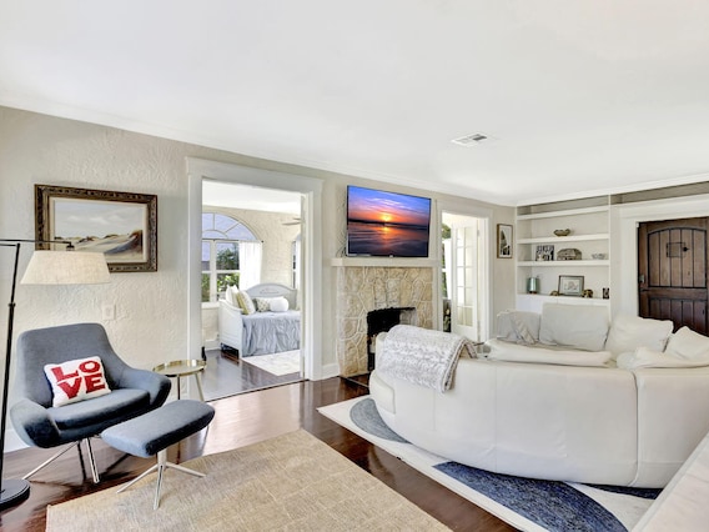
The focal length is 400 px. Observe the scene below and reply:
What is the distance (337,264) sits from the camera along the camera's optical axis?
181 inches

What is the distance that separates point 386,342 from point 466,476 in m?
0.97

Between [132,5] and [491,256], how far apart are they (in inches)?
236

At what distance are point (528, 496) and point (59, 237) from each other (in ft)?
11.7

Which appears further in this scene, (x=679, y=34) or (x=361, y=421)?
(x=361, y=421)

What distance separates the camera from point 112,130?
10.3 feet

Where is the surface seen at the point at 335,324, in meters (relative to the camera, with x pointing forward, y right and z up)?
(4.67, -0.23, -0.68)

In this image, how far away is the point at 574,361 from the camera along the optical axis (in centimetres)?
235

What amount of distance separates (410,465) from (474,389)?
67cm

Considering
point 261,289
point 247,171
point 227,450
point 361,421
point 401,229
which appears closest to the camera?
point 227,450

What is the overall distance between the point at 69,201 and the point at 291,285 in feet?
16.5

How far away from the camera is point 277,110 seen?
302 cm

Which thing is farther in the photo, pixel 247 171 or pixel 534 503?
pixel 247 171

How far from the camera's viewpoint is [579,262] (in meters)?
6.24

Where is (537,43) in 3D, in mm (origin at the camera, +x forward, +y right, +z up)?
(2119, 945, 1156)

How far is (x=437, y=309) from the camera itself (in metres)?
5.74

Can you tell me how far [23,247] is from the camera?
279 centimetres

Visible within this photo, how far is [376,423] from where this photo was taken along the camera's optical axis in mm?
3237

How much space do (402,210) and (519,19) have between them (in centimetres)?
339

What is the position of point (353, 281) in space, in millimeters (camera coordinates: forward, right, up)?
(4750, -14, -186)

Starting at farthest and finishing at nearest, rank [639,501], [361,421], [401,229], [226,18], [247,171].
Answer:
[401,229]
[247,171]
[361,421]
[639,501]
[226,18]

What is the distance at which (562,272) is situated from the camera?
681 cm
